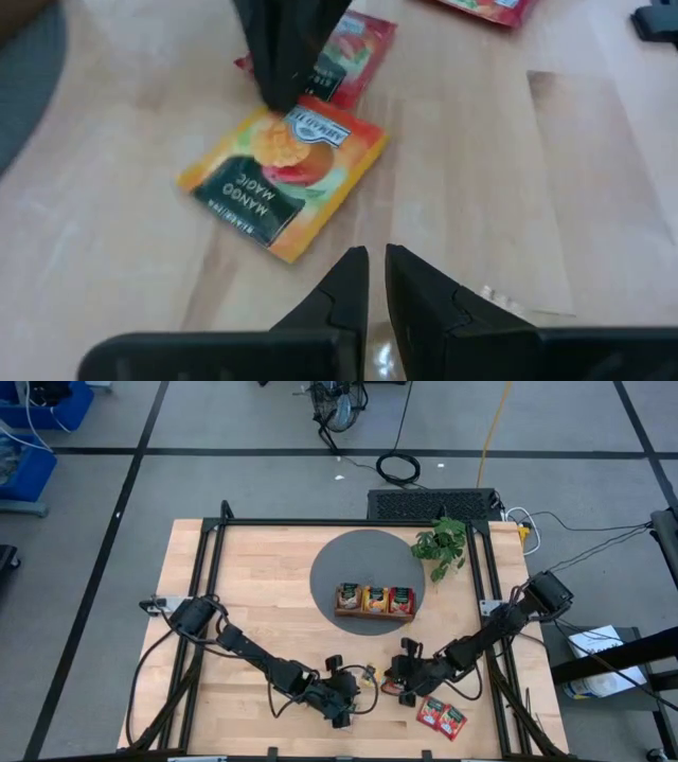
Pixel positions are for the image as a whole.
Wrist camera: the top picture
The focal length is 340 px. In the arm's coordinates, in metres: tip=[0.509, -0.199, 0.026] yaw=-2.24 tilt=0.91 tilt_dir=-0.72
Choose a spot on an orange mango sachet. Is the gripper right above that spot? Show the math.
Orange mango sachet: at (285, 181)
Going straight down, the gripper lands at: (364, 278)
Offset right in the image ~ -0.033 m
Offset up in the image ~ 0.040 m
Image right, in the arm's axes = (cos(yaw), sin(yaw)) = (cos(-2.24), sin(-2.24)) = (-0.620, -0.784)
Image up, in the arm's axes = (-sin(yaw), cos(yaw)) = (0.784, -0.620)
Move = offset right * image right + offset up * image up = -0.033 * (-0.620, -0.784) + 0.040 * (0.784, -0.620) = (0.052, 0.001) m
New position = tip + move = (0.509, -0.199) + (0.052, 0.001) = (0.561, -0.198) m
Distance to move = sqrt(0.052**2 + 0.001**2) = 0.052 m
Lined up (within 0.02 m)? 0.052 >= 0.02, so no
